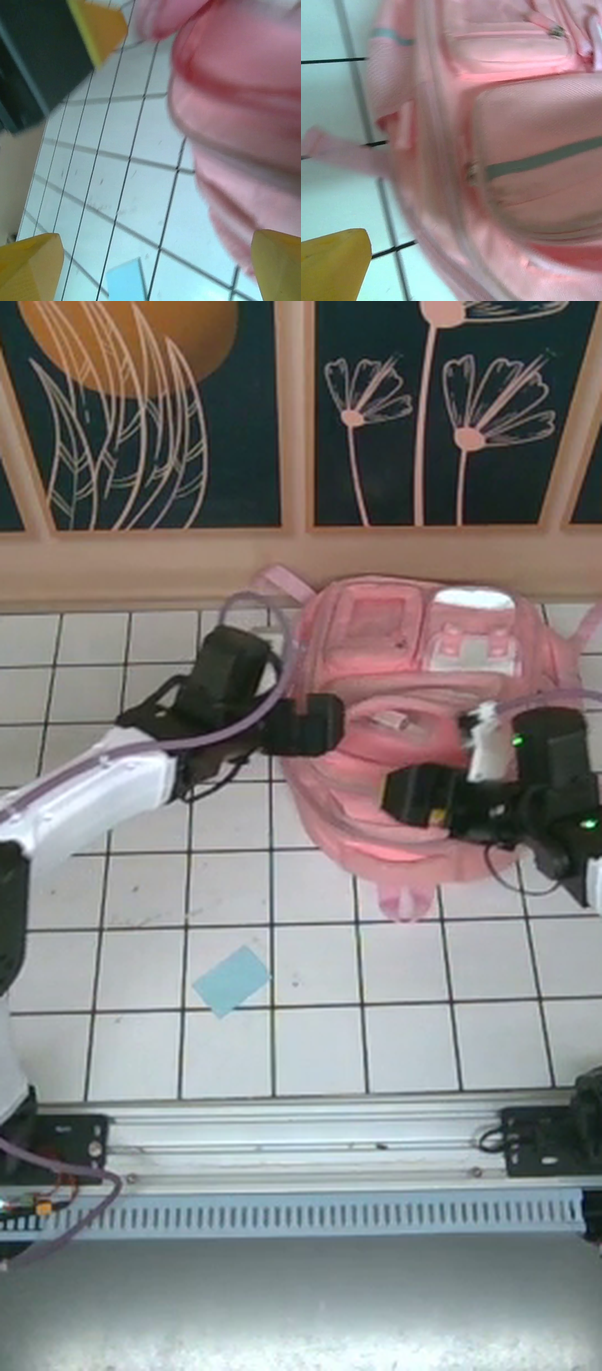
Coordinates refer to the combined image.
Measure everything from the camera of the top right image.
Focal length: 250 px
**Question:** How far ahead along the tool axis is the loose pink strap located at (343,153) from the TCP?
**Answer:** Approx. 13.3 centimetres.

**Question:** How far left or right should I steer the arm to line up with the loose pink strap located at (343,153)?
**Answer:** Should be 13.7 centimetres to the left.

